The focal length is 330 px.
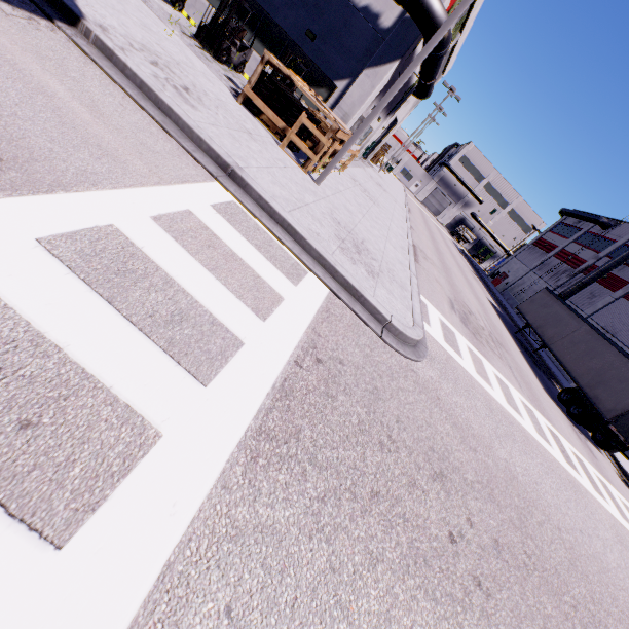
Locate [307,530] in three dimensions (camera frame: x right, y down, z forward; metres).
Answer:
(-0.06, 1.79, 2.72)

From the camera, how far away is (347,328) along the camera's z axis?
5.76 metres

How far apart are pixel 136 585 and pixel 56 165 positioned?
3.87 metres

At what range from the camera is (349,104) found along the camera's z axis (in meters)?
15.1

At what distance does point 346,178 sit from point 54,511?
16.4 metres

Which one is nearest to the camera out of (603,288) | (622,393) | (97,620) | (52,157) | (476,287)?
(97,620)

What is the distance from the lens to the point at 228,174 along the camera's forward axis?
6288 mm

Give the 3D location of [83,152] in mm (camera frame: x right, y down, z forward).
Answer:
(-2747, -1926, 3908)

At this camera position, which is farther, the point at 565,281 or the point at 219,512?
the point at 565,281

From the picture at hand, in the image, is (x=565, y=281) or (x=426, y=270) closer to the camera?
(x=426, y=270)

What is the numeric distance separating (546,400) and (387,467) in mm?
15385

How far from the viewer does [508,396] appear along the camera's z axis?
1074 centimetres

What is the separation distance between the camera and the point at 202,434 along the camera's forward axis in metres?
2.64

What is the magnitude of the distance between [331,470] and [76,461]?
2.21 metres

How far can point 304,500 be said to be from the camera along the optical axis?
290 centimetres

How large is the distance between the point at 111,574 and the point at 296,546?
1.31 metres

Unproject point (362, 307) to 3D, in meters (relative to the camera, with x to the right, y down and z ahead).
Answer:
(0.97, -0.14, 6.67)

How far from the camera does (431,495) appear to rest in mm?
4226

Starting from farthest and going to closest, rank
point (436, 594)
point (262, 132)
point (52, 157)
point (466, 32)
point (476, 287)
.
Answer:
point (476, 287)
point (466, 32)
point (262, 132)
point (52, 157)
point (436, 594)

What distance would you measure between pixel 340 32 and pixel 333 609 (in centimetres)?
1874

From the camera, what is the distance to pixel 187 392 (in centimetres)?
279

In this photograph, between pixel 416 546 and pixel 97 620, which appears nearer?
pixel 97 620

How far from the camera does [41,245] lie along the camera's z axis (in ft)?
9.00
